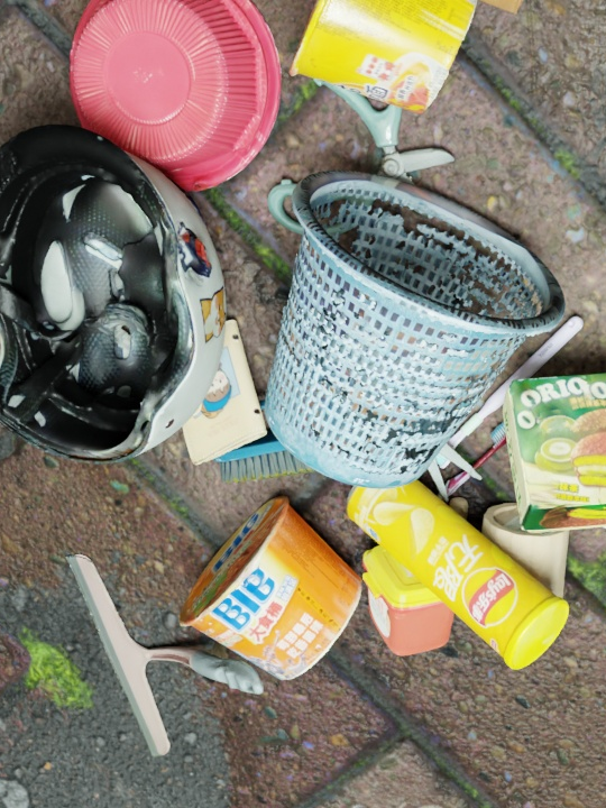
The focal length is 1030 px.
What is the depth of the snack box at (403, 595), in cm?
96.5
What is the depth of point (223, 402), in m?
0.937
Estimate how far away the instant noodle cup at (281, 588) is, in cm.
96.3
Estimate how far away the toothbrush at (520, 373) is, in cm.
93.0
